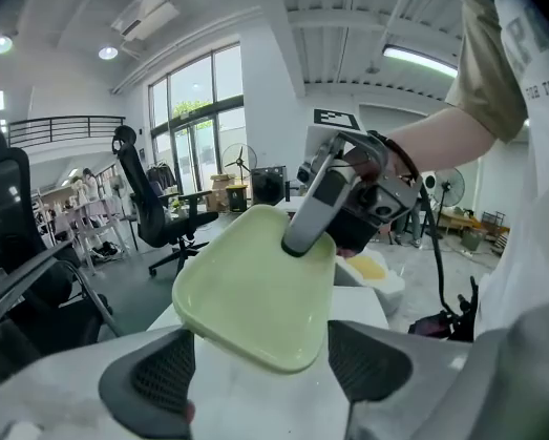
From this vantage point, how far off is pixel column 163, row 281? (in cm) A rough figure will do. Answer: Maybe 100cm.
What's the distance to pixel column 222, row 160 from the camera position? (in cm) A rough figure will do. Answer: It's roughly 372cm from the lens.
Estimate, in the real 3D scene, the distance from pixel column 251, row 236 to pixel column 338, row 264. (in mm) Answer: I'd say 1109mm.
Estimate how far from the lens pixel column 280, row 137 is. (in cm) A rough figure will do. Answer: 302cm from the camera.
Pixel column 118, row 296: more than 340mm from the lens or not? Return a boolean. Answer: true
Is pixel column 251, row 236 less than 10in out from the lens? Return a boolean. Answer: true
